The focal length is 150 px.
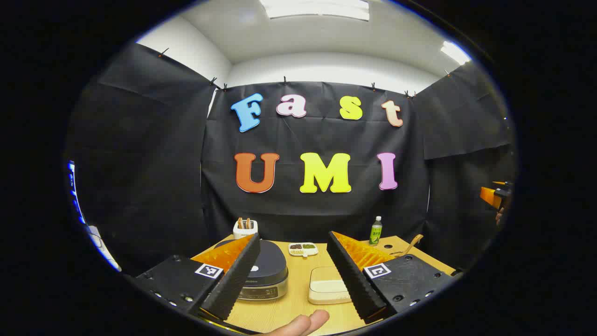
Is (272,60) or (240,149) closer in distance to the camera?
(240,149)

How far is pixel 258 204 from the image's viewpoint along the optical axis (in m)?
0.905

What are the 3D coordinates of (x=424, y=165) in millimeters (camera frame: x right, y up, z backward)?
(927, 15, -797)

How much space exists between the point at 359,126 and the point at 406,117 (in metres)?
0.445

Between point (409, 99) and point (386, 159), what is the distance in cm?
73.5

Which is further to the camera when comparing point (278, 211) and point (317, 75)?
point (317, 75)

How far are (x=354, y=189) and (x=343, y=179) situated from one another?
0.100m

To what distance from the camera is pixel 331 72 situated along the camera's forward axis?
1.171 m

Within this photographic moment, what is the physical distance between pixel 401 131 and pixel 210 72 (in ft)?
6.336

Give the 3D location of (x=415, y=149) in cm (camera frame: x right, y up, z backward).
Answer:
(86.5, 15.5, -83.6)

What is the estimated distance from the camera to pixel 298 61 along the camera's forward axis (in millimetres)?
1302

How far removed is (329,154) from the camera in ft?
3.115

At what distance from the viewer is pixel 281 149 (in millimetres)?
953

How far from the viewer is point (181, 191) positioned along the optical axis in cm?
74.3

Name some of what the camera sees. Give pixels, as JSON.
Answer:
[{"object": "wooden table", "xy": [288, 312]}]

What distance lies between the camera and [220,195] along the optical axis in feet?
2.966

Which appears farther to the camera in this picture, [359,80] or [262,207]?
[359,80]

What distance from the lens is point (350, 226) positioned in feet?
2.792
